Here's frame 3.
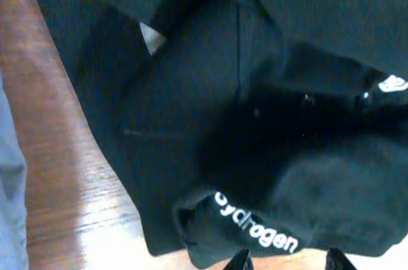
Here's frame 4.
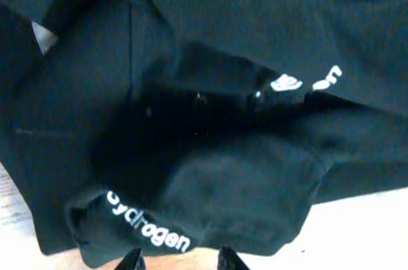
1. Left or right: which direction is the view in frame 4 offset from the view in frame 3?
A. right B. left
A.
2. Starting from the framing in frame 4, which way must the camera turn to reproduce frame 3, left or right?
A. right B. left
B.
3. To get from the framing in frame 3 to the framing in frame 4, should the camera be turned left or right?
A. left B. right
B.
